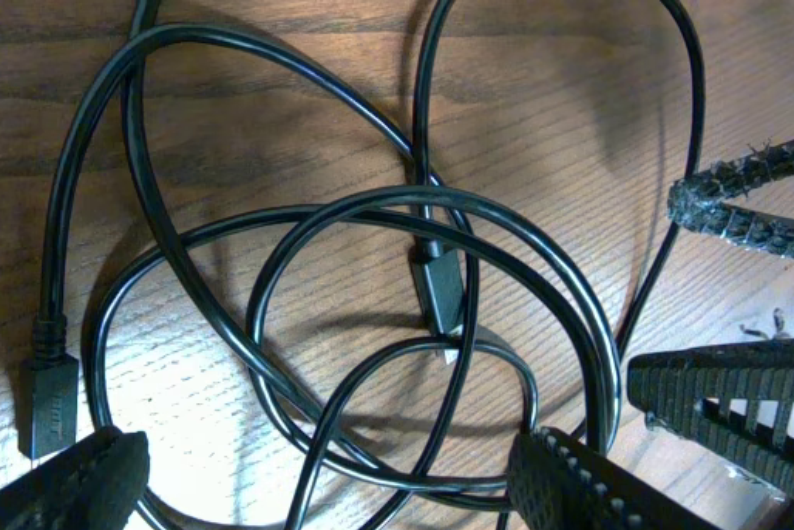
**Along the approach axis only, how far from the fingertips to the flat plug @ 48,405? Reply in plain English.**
The gripper's remaining advance to be level with the flat plug @ 48,405 is 1.5 centimetres.

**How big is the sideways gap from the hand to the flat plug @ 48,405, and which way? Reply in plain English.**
Relative to the jaws, the side-to-side position of the flat plug @ 48,405 is 6.1 centimetres to the left.

